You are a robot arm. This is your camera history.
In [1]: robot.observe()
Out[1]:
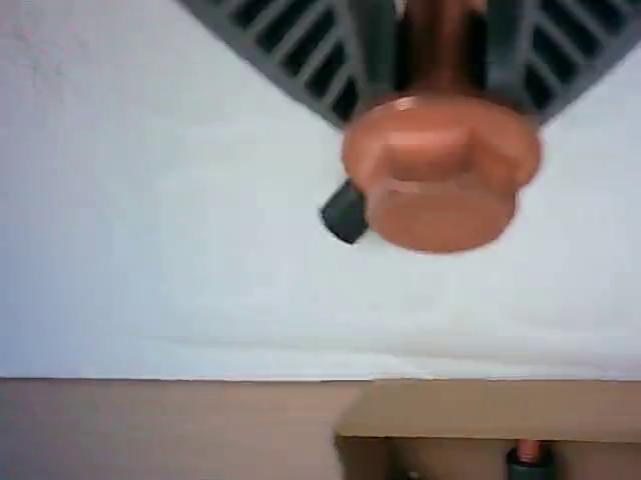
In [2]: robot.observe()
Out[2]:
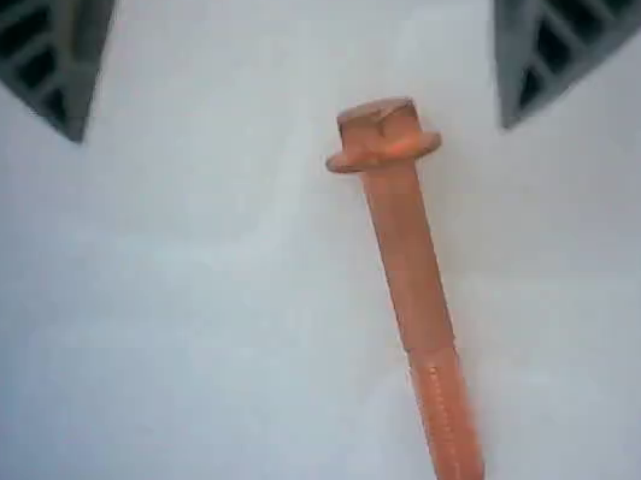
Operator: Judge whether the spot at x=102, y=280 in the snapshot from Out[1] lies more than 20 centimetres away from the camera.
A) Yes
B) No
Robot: A
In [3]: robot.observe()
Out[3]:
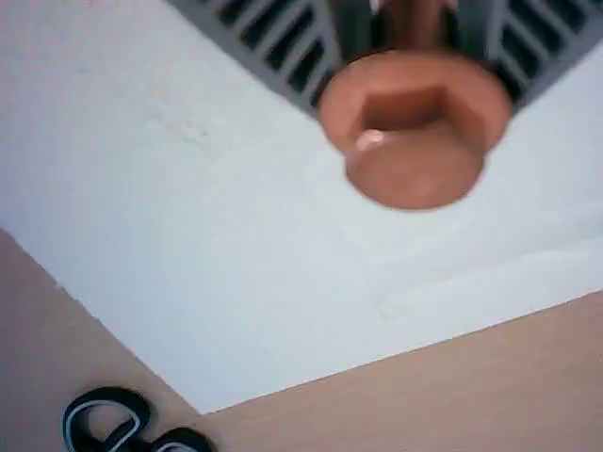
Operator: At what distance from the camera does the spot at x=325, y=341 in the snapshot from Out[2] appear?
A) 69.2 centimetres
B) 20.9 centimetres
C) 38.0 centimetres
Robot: B
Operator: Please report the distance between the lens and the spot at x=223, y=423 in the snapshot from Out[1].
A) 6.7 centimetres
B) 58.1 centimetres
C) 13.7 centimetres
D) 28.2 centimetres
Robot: D
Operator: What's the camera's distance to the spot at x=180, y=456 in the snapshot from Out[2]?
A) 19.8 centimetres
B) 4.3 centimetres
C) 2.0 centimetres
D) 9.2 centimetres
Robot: A
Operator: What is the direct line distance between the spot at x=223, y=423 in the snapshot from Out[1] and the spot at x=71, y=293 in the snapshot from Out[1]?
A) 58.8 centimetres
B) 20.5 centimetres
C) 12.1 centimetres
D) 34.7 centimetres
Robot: C
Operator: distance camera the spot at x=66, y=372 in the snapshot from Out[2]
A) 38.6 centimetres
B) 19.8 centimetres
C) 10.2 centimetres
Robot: B
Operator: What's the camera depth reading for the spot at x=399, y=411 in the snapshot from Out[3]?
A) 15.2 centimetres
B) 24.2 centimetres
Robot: B
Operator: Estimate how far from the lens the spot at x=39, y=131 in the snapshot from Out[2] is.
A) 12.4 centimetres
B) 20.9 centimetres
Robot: B
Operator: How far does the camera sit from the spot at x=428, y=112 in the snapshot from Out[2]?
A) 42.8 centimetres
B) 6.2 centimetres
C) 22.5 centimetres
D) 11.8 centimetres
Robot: C
